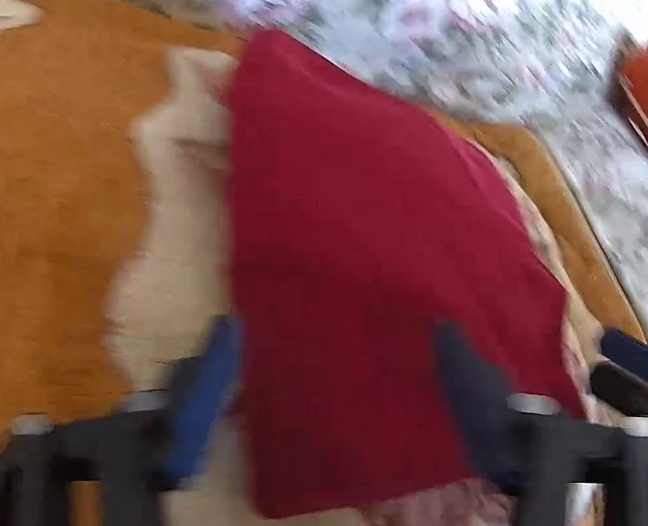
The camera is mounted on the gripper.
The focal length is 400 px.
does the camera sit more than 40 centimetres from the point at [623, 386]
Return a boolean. false
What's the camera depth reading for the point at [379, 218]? 18.5 centimetres
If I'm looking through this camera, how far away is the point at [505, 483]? 6.8 centimetres
